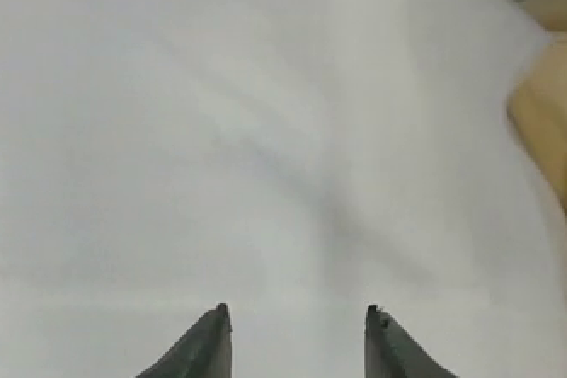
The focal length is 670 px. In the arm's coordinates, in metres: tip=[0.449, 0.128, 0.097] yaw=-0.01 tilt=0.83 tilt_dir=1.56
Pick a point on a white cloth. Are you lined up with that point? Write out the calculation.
White cloth: at (45, 152)
Where the gripper would land if lowered vertically: (298, 286)
Offset right in the image ≈ -0.086 m
Offset up in the image ≈ 0.046 m
Image right, in the arm's axes = (cos(yaw), sin(yaw)) = (cos(-0.01), sin(-0.01)) = (1.000, -0.010)
Image up, in the arm's axes = (-sin(yaw), cos(yaw)) = (0.010, 1.000)
Move = offset right × image right + offset up × image up = -0.086 × (1.000, -0.010) + 0.046 × (0.010, 1.000) = (-0.086, 0.047) m
Goal = tip + move = (0.449, 0.128) + (-0.086, 0.047) = (0.363, 0.175) m
Distance to move = √((-0.086)² + 0.047²) = 0.098 m
Lined up (within 0.02 m)? 0.098 ≥ 0.02, so no
